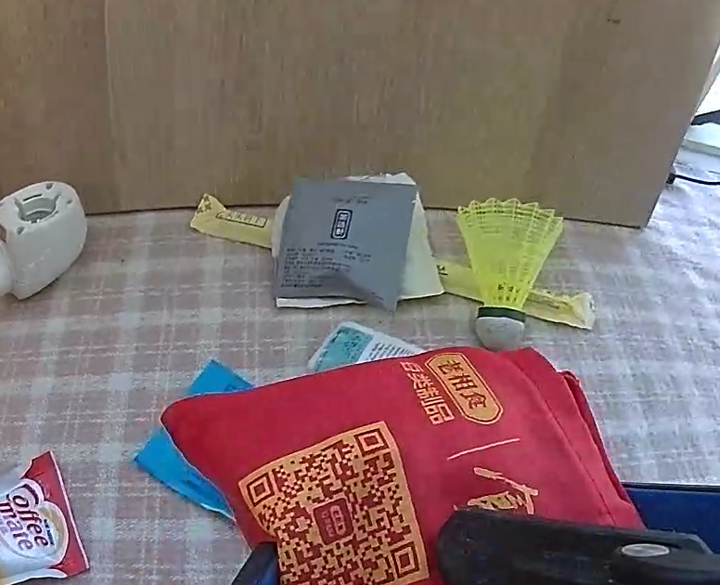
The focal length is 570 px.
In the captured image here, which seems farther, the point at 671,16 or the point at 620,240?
the point at 620,240

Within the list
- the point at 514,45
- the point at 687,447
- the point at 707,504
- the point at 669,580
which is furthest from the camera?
the point at 514,45

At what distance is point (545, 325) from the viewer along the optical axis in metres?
0.330

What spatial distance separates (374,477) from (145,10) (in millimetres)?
292

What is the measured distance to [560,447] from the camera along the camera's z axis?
12.4 cm

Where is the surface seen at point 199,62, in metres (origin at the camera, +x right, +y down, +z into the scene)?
(-0.097, -0.135, 0.306)

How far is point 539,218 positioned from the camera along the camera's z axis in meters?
0.299

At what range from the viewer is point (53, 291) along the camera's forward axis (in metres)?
0.319

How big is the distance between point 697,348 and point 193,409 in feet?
1.081

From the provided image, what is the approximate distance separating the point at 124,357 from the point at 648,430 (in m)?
0.297

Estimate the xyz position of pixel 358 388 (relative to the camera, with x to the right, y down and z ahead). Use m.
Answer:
(0.000, 0.022, 0.132)

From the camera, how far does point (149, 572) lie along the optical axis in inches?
8.83

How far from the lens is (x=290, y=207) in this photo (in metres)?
0.335

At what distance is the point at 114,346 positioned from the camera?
0.298 metres

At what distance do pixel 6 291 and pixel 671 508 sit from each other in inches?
13.58

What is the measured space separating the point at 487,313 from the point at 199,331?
159 mm

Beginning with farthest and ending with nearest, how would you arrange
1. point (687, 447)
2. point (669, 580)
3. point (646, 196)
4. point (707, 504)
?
point (646, 196), point (687, 447), point (707, 504), point (669, 580)

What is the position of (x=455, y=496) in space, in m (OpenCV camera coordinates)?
(0.019, 0.042, 0.111)

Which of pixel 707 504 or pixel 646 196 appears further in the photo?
pixel 646 196

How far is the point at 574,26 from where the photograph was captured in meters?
0.302

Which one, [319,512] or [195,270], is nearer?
[319,512]

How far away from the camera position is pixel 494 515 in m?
0.095

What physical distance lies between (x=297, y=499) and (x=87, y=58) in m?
0.300
